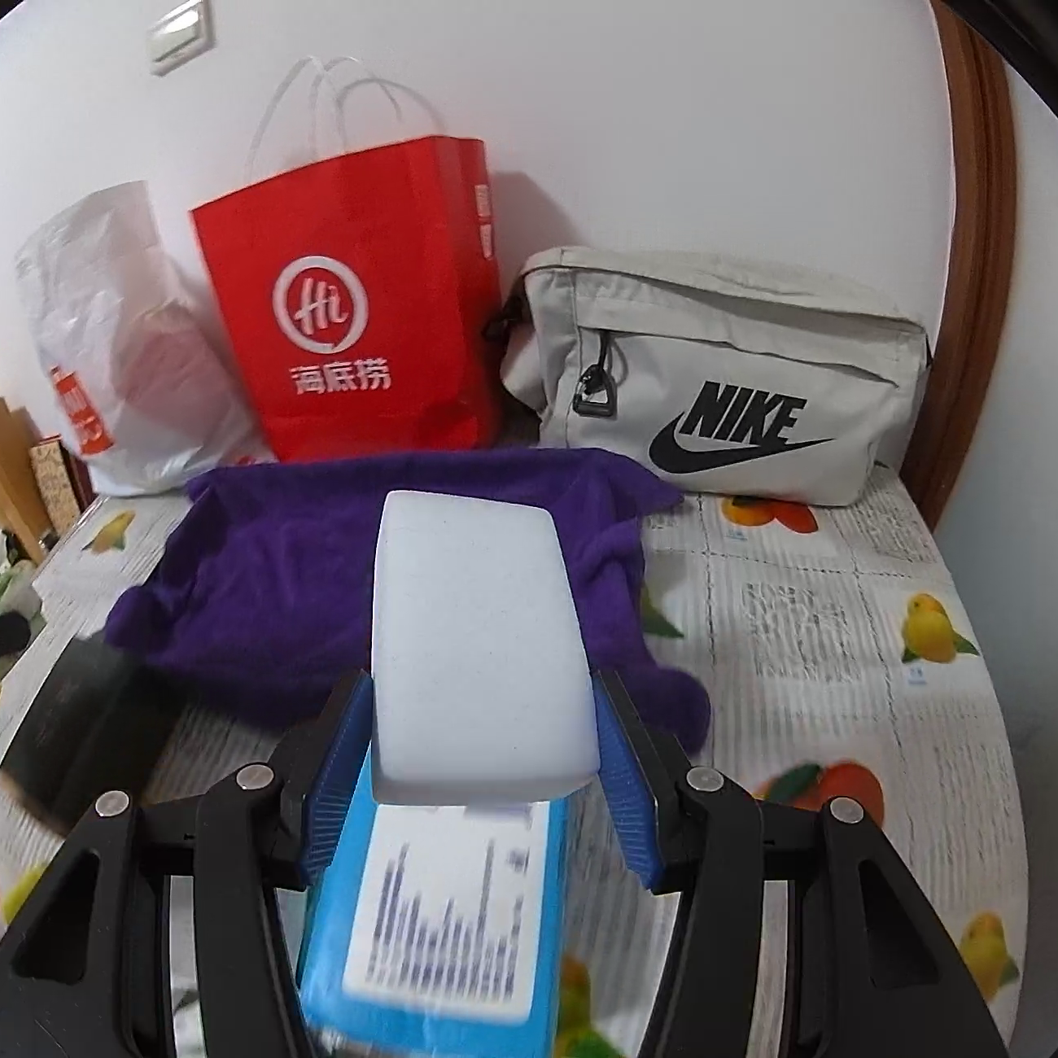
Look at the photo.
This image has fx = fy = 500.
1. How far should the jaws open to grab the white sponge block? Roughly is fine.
Approx. 0.05 metres.
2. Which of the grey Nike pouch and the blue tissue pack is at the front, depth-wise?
The blue tissue pack.
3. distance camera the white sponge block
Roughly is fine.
Approx. 0.11 metres.
